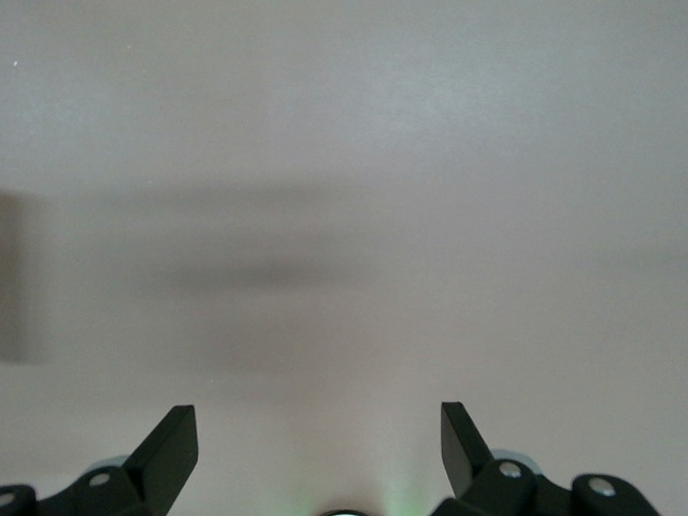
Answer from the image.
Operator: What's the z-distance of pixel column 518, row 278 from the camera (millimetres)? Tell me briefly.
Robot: Estimated at 554 millimetres.
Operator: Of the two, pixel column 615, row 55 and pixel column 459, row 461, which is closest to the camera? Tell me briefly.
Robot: Pixel column 459, row 461 is the nearer one.
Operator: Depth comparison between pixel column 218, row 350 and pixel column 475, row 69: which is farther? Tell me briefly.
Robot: It's pixel column 218, row 350.
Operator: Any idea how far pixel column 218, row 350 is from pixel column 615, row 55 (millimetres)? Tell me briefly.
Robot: Just about 626 millimetres.
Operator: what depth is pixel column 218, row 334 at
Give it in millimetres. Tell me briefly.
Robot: It's about 590 millimetres away.
